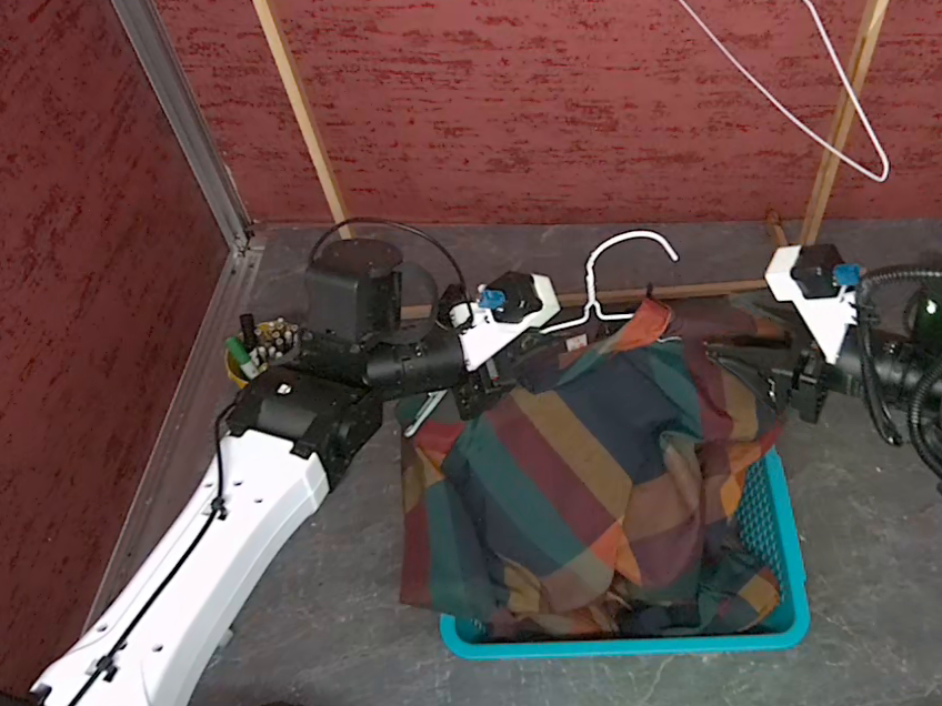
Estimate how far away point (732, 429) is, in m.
0.718
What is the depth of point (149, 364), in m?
1.035
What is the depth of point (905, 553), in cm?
91.8
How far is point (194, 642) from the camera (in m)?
0.439
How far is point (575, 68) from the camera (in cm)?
103.6
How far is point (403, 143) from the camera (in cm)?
114.8
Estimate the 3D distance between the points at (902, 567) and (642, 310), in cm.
47.3
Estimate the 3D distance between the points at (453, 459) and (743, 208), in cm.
68.2
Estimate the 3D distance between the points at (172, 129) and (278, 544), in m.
0.788
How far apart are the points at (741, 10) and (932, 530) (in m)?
0.656
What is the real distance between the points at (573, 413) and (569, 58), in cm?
50.4
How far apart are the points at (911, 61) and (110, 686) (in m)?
1.041
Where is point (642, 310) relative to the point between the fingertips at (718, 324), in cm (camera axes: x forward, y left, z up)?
1.2, 6.4, 1.2
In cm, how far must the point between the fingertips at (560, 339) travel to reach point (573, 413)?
7.5
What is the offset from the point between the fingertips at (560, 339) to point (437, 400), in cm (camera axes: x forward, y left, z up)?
-0.4, 10.9, -5.4
